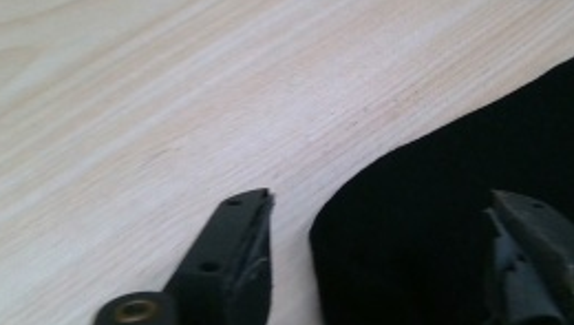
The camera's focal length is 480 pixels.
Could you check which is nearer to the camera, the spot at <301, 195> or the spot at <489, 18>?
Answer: the spot at <301, 195>
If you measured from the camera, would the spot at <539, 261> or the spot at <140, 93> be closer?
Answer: the spot at <539, 261>
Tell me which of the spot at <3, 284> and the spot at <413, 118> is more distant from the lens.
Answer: the spot at <413, 118>
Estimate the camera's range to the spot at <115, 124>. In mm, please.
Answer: 157 mm
